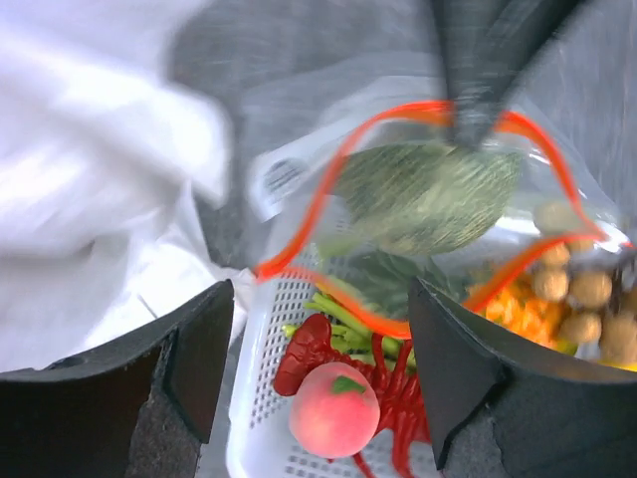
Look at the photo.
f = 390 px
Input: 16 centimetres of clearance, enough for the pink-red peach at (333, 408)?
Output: Yes.
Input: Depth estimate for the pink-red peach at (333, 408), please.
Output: 29.5 centimetres.
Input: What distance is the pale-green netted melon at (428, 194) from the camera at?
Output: 18.2 centimetres.
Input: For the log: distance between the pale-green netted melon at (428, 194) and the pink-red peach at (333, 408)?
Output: 19.2 centimetres.
